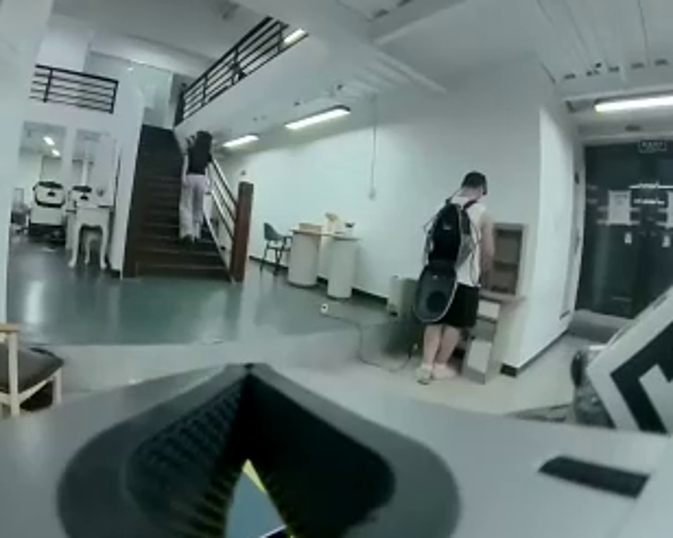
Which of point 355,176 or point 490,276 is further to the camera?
point 355,176

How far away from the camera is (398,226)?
3777 mm

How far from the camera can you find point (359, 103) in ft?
13.338

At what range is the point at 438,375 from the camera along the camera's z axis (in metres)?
2.713

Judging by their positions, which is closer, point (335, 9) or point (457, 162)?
point (335, 9)

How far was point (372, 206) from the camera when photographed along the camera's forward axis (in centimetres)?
400.9

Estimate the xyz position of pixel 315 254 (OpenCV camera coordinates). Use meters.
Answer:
(-0.262, -0.180, 4.322)

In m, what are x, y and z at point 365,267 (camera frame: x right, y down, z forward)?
(0.358, -0.010, 4.113)

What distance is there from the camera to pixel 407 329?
3382mm

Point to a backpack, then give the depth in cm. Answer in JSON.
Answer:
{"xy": [449, 274], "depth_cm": 254.9}

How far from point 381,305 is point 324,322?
3.665 ft

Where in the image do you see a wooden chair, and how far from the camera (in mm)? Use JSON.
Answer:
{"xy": [1, 368], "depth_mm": 844}

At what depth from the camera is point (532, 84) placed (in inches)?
103.62

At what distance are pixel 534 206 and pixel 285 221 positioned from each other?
3.474 meters

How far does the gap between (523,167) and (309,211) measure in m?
2.863

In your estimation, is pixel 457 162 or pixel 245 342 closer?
pixel 245 342

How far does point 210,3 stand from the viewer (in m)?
4.598

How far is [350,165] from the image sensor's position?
421.9 cm

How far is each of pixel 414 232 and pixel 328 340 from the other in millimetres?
1632
